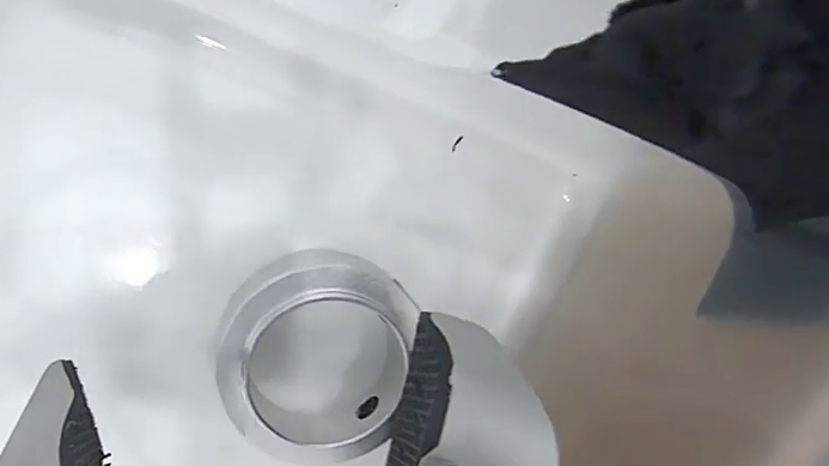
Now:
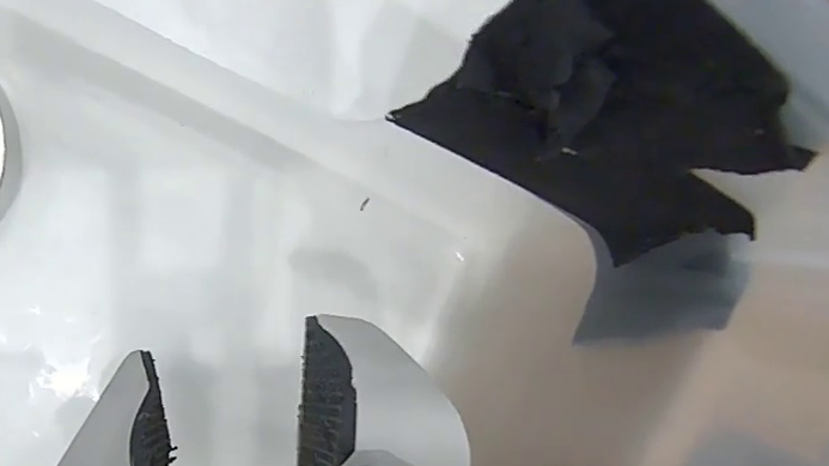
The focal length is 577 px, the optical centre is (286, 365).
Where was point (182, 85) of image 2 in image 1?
[246, 20]
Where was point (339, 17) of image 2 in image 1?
out of view
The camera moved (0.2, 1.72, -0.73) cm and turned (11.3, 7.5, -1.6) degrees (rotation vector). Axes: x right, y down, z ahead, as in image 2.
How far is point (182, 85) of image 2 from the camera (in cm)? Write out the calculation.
Match in image 1: (246, 20)
Lens distortion: small
With the camera's turn undone = (246, 20) rotated by (-11.3, -7.5, 1.6) degrees = (183, 154)
Shift in y = 154 - 85 = 69 px
Pixels from centre = 154 - 365 = -211 px
Depth = (focal length * move down - pixels from centre * move ahead) / shift = (577 * 1.72 - (-211) * (-0.73)) / 69 = (992.44 - 154.03) / 69 = 838.41 / 69 = 12.2 cm
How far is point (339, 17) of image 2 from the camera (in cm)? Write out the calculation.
Match in image 1: out of view, so can't triangulate
Estimated depth ≈ 12.8 cm
